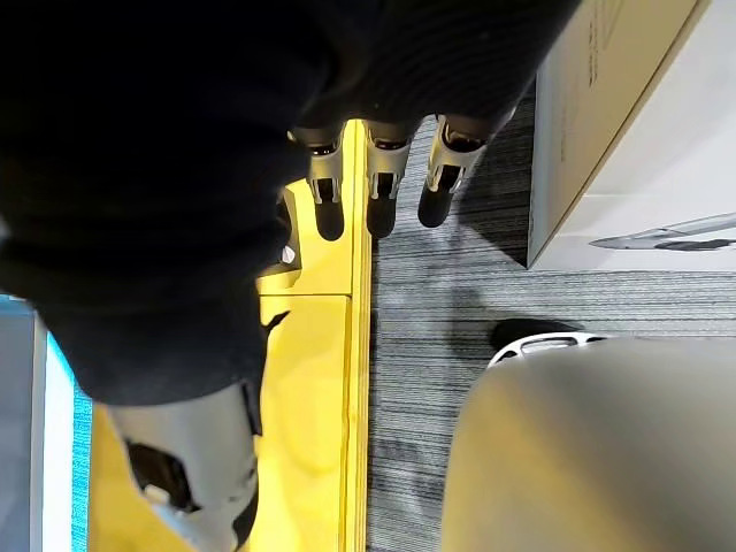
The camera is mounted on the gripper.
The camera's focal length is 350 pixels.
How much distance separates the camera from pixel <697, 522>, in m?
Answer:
The depth is 0.09 meters.
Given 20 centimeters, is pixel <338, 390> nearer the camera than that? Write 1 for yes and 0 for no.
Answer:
0
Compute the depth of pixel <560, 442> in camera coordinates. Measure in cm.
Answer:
About 13 centimeters from the camera.
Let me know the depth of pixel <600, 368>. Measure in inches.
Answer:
Depth: 6 inches.
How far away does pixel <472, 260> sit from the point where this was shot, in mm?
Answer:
It's 571 millimeters away.
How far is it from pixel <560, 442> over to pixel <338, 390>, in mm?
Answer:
Just about 305 millimeters.
